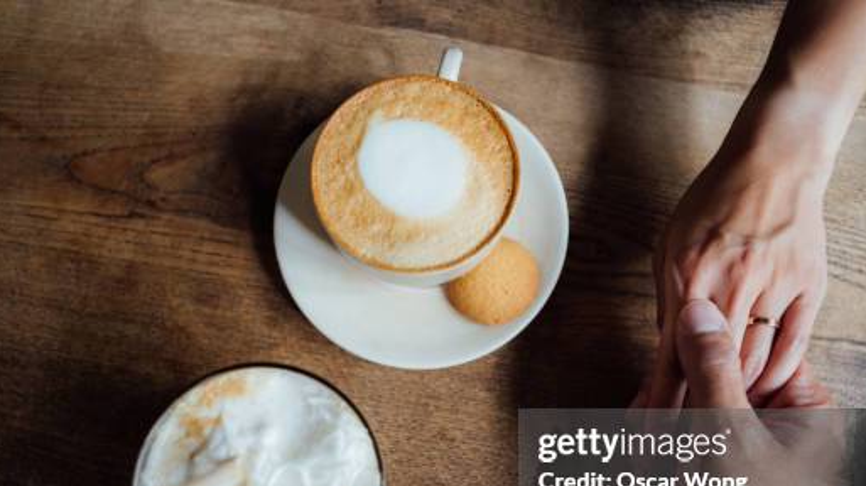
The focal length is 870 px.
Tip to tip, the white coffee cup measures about 10.9 cm.
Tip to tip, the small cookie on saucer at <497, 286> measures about 4.2 cm.
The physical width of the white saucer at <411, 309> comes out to 13.3 cm.
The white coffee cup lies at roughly 38.8 cm from the camera.
